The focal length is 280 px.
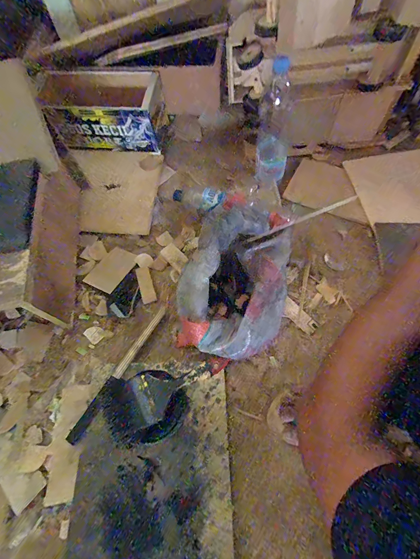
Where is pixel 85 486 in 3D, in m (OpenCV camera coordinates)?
(-0.230, 0.383, 0.529)

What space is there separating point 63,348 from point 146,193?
1.544 ft

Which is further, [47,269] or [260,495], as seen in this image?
[47,269]

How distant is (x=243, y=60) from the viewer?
0.66 metres

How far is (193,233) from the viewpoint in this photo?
2.528ft

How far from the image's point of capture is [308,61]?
664 millimetres

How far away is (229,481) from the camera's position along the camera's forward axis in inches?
21.53

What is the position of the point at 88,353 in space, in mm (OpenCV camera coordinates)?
(-282, 172, 657)

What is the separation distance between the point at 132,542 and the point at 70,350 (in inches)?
14.97

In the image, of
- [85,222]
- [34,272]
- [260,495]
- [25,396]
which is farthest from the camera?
[85,222]

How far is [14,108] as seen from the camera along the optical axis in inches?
27.31

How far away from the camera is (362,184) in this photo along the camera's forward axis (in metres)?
0.78

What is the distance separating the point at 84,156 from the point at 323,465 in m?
0.94

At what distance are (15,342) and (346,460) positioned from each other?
0.76m

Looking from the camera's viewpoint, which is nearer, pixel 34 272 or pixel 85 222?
pixel 34 272

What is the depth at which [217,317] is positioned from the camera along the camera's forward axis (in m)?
0.64

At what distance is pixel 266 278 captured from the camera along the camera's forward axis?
680 mm

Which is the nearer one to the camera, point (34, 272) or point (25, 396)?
point (25, 396)

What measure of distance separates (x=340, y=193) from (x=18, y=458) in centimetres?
98.7

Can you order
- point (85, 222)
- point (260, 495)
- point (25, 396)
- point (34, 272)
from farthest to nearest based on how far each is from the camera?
point (85, 222) > point (34, 272) > point (25, 396) > point (260, 495)

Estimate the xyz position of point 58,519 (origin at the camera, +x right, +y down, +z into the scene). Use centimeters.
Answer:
(-27.3, 43.0, 51.4)

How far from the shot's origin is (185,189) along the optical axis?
0.81m

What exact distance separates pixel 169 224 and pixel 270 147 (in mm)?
362
